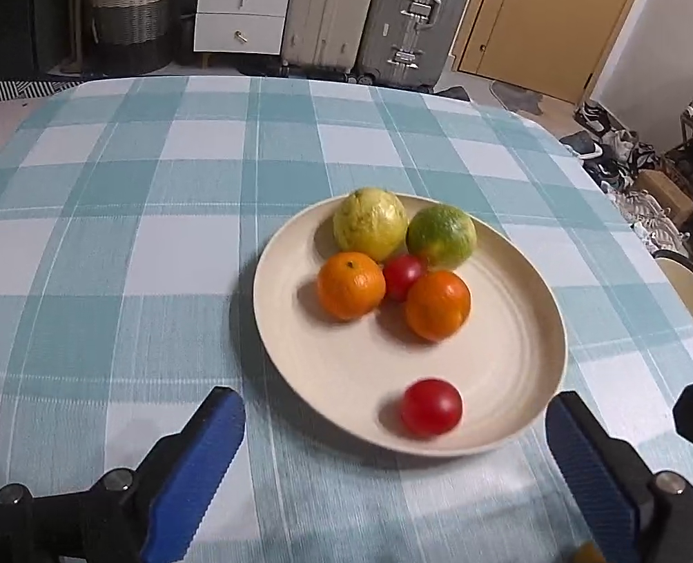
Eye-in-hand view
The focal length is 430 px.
Question: Could you work out the distance between the yellow-green fruit near (370, 219) and the green citrus near (441, 236)? [inches] Round it.
Answer: around 2in

Question: distance camera the yellow-green fruit near (370, 219)
[inches] Round it.
Answer: around 12in

Question: Measure the cream plate near (495, 368) to the surface at (279, 107), straight line. [inches] Round it.
Answer: around 16in

